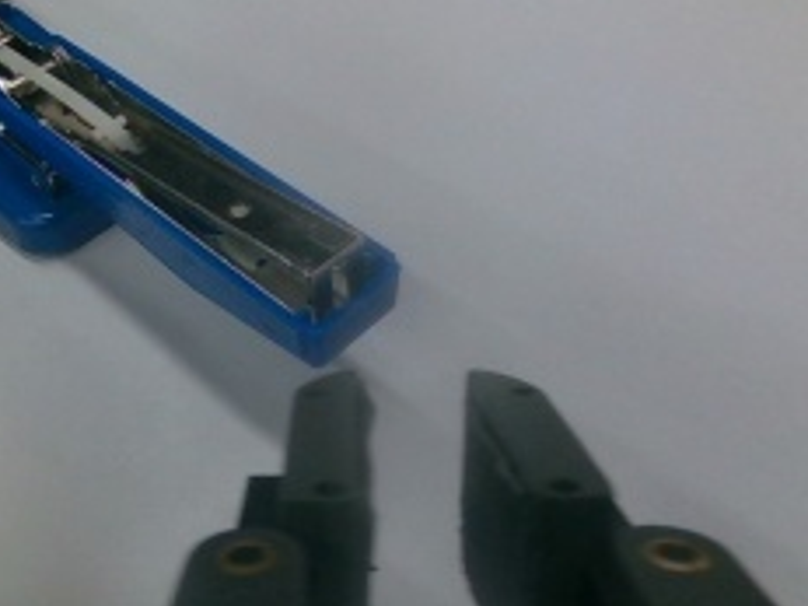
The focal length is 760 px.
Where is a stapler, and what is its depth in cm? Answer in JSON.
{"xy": [131, 162], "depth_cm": 15.7}
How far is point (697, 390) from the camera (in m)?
0.164
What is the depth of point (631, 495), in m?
0.151
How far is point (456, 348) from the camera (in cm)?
17.1
